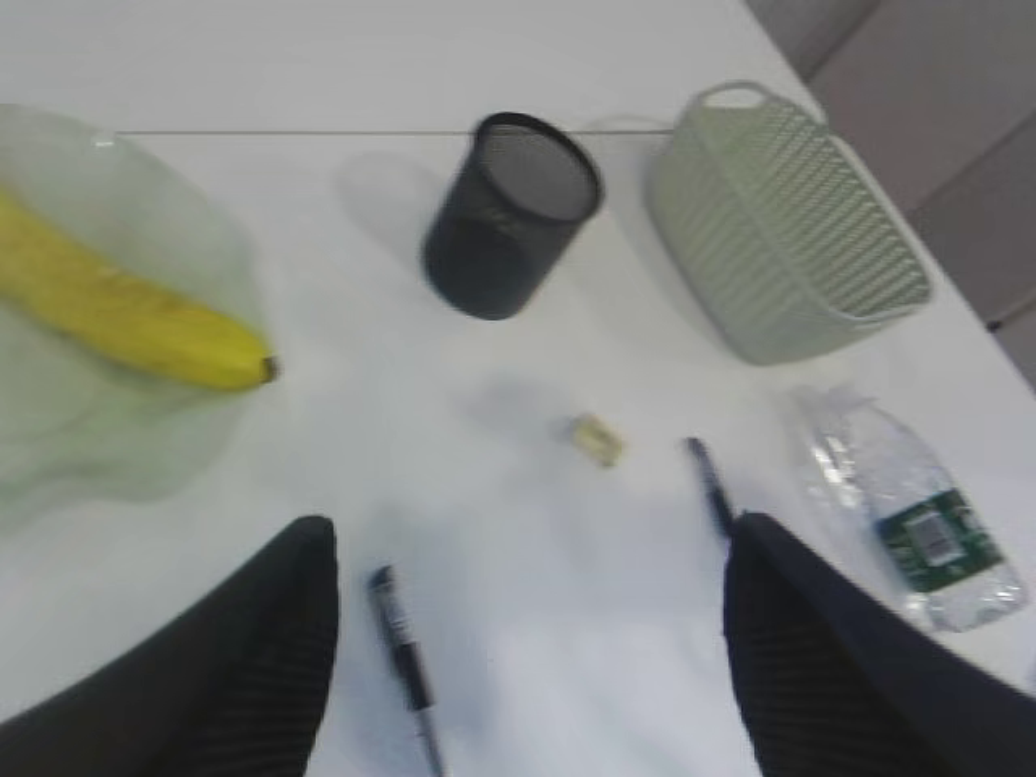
- Looking at this photo, which side of the bottle at (883, 470) holds the banana, left or right?
- left
- If sunlight bounced off a mirror at the banana and landed on the bottle at (883, 470), which way in the frame would the reflected light travel, right or left?
- right
- If both were the same real size, which would look smaller in the photo: the bottle at (883, 470) or the banana?
- the bottle
